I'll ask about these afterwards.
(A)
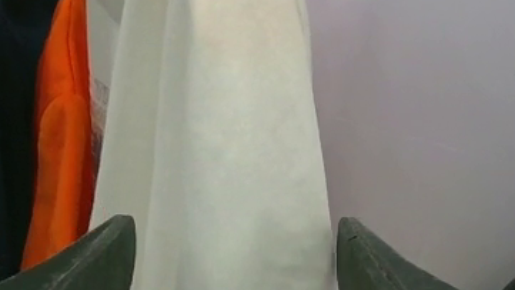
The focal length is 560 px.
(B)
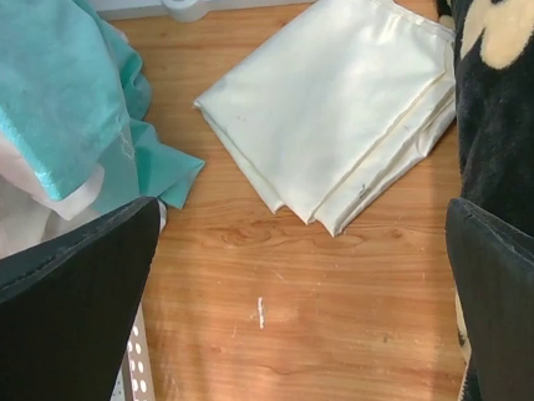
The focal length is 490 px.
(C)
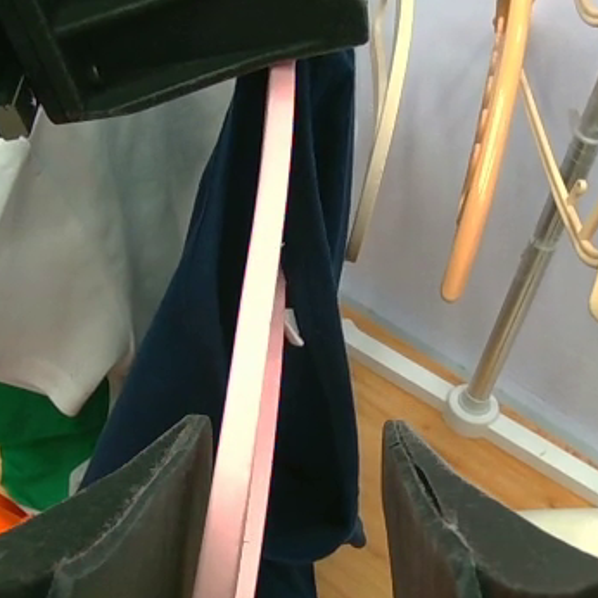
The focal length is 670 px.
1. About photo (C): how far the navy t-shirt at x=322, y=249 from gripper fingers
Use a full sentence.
From the end effector fingertips to the navy t-shirt at x=322, y=249 it is 98 millimeters.
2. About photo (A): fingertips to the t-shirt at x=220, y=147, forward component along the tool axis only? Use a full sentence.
Measured along the approach axis, the fingertips are short of the t-shirt at x=220, y=147 by 10 millimeters.
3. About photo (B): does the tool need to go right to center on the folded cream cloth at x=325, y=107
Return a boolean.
True
